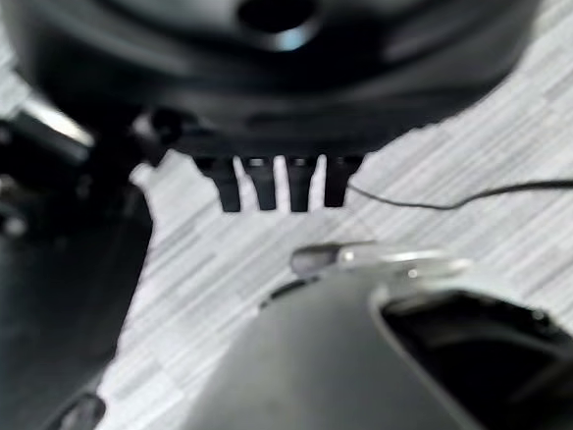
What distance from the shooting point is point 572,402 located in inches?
3.44

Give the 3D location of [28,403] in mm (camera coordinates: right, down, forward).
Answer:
(-48, 35, 55)

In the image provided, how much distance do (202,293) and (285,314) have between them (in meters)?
0.513

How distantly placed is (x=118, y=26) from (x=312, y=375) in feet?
0.415

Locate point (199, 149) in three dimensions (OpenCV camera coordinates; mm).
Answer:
(-20, -15, 70)

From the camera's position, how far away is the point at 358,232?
0.623m

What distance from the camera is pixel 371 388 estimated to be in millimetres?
106

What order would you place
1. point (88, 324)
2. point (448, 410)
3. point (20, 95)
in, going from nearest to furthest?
point (88, 324) → point (448, 410) → point (20, 95)

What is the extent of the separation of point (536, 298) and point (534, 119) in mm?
384

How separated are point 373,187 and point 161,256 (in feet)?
1.550

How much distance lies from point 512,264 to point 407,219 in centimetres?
24.7

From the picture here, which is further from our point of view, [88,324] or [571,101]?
[571,101]

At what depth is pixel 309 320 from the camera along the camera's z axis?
154 mm

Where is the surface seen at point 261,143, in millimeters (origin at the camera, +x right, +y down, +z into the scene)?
(-6, -17, 70)

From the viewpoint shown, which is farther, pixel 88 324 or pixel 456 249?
pixel 456 249

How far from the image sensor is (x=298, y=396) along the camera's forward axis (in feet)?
0.375

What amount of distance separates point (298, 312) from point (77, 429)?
0.357 ft

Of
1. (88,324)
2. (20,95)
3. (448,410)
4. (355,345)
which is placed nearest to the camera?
(88,324)

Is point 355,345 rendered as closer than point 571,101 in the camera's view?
Yes

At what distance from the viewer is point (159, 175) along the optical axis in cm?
62.7

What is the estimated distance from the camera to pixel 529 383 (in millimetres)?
98

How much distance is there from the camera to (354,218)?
621mm

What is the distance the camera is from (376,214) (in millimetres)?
623
